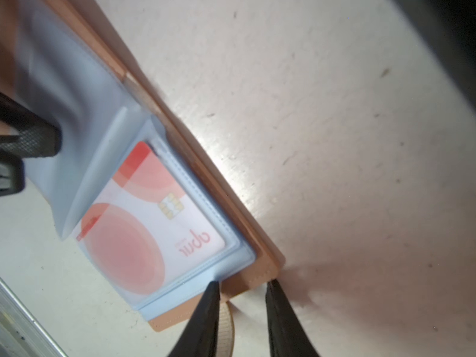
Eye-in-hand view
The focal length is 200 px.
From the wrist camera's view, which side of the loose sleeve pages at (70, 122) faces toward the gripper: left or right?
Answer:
right
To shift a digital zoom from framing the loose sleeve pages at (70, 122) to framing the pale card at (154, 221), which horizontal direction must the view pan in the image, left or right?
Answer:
right
